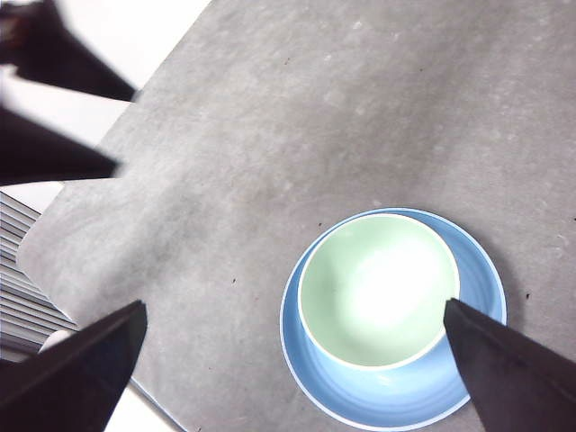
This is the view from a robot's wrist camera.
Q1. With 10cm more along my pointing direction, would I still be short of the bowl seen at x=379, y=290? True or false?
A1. True.

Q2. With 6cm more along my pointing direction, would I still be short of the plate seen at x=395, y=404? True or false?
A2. True.

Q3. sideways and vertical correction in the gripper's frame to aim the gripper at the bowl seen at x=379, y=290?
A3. Go 8.0cm to the right and 13.6cm down.

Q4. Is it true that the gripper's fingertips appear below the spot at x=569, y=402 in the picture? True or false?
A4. False.

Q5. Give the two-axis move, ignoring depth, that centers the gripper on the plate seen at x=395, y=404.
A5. Shift 8.1cm to the right and 19.1cm down.

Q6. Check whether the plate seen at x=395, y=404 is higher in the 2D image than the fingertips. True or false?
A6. False.

